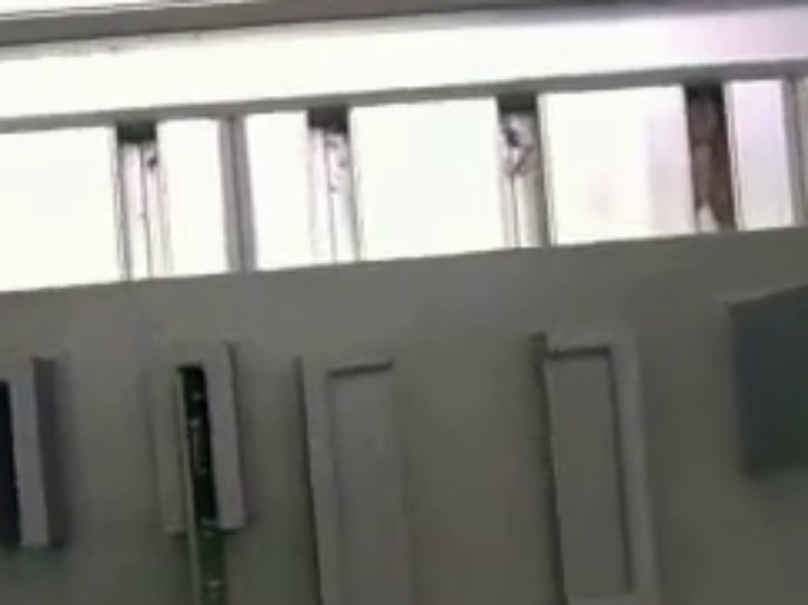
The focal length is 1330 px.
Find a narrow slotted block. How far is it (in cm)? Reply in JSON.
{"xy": [592, 366], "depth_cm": 25.9}
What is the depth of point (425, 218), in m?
0.276
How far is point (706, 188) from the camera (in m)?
0.282
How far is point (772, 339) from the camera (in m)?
0.250
